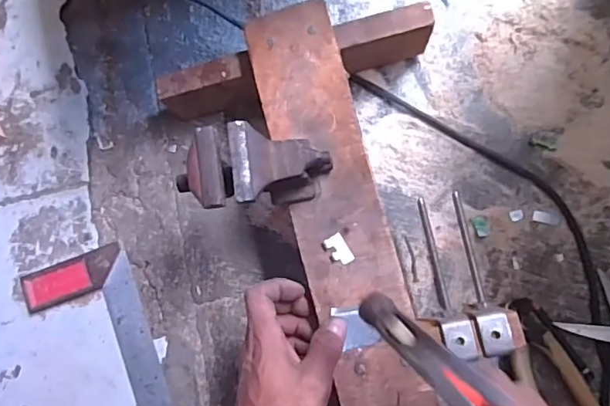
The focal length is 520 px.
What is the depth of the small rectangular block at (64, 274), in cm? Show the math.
Opposite edges: (21, 290), (119, 254)
Actual size ≈ 11.4 cm
Size in the image = √((119 − 21)² + (290 − 254)²) = 104 px
Depth = focal length × actual size ÷ size in the image = 520 × 11.4 ÷ 104 = 57.0 cm
